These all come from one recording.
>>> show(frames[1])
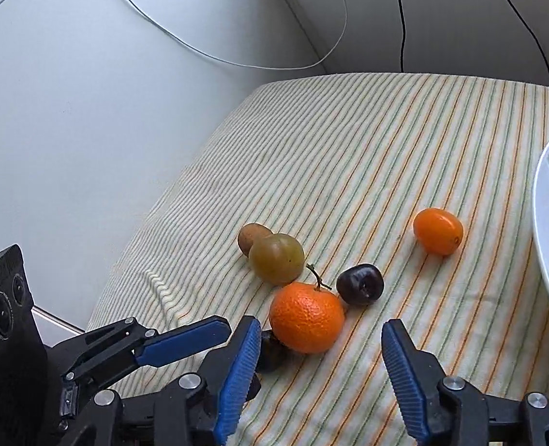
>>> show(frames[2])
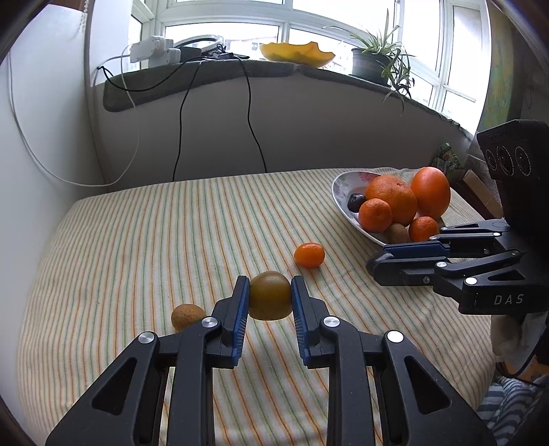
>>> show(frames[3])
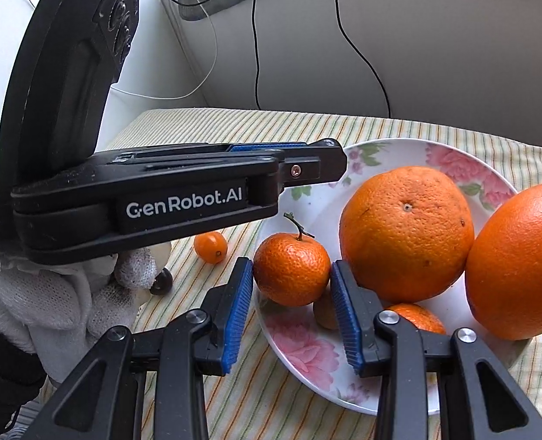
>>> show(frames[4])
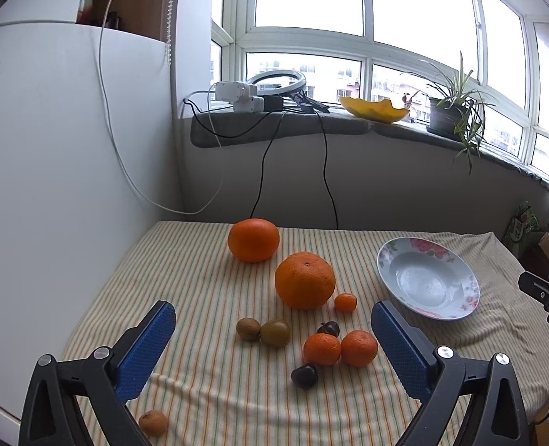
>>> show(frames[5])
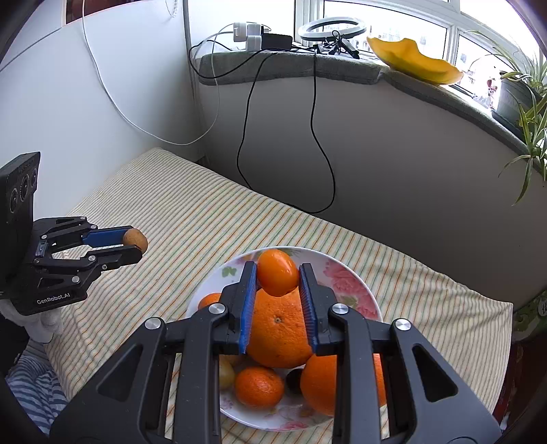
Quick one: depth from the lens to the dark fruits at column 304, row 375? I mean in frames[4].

18.2 cm.

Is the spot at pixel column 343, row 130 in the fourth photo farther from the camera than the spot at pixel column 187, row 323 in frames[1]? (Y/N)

Y.

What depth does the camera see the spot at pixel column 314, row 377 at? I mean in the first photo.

13.9 cm.

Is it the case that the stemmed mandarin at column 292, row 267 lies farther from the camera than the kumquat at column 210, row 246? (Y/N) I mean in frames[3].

N.

